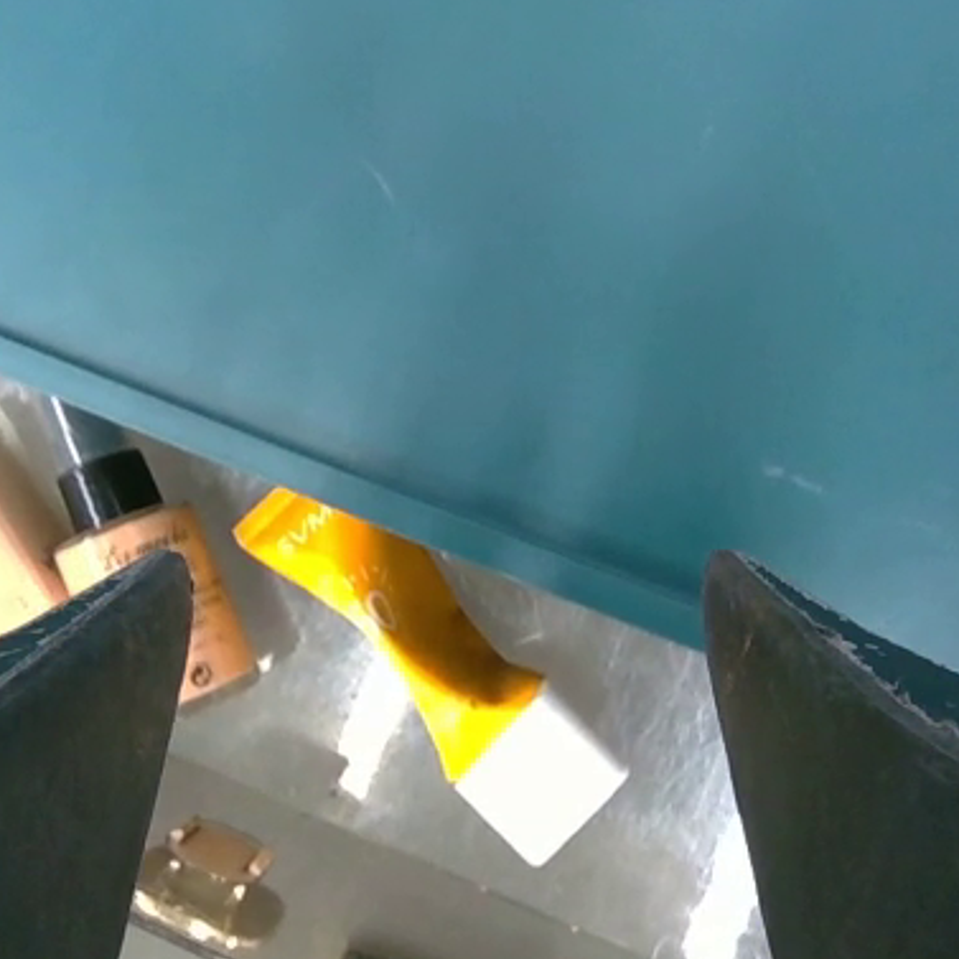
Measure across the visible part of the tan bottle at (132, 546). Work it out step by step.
Physical span ≈ 3.5 cm
Endpoints: (63, 581), (193, 516)
Span in pixels = √((193 - 63)² + (581 - 516)²) = 145 px
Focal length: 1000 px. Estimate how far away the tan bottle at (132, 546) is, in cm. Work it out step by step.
Distance = focal length × physical span / span in pixels = 1000 × 3.5 / 145 = 24.1 cm
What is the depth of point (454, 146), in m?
0.197
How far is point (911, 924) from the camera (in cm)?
8.2
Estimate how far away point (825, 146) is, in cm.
18.7
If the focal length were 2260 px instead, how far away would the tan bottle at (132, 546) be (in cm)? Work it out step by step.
Distance = focal length × physical span / span in pixels = 2260 × 3.5 / 145 = 54.6 cm
